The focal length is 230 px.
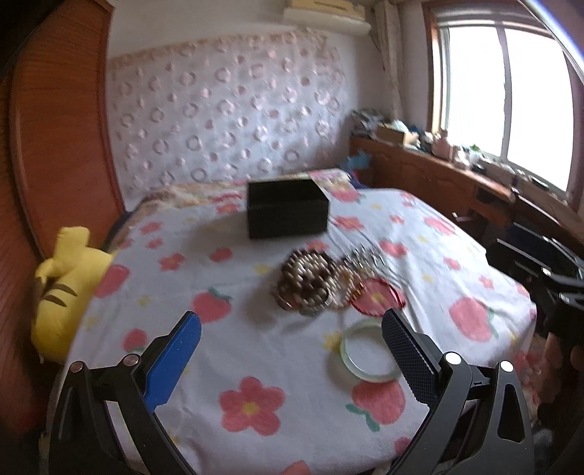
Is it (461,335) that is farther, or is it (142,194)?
(142,194)

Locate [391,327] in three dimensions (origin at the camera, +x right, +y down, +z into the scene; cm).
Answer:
(4.8, 3.8, 9.6)

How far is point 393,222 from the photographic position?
0.398 meters

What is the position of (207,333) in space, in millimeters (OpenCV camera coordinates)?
(-85, 86, 206)

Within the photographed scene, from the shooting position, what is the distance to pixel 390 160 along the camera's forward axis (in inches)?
65.83

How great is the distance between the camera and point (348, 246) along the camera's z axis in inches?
13.07

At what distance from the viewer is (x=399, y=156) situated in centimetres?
156.2

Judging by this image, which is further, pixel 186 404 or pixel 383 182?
pixel 383 182

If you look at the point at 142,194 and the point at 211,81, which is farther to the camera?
the point at 142,194

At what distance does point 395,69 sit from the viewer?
1.481 metres

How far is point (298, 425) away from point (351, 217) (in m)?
0.353

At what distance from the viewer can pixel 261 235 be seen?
34.3 cm

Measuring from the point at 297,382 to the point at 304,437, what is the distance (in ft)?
0.167

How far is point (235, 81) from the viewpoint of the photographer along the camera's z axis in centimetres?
155.5

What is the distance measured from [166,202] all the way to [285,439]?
1265 mm

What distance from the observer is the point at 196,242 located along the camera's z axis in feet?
1.128

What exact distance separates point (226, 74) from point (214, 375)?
7.155ft

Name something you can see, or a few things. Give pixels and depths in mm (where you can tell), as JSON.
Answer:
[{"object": "pale green jade bangle", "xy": [367, 356]}, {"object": "open black box", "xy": [287, 212], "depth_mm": 327}, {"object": "yellow plush toy", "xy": [64, 289]}]
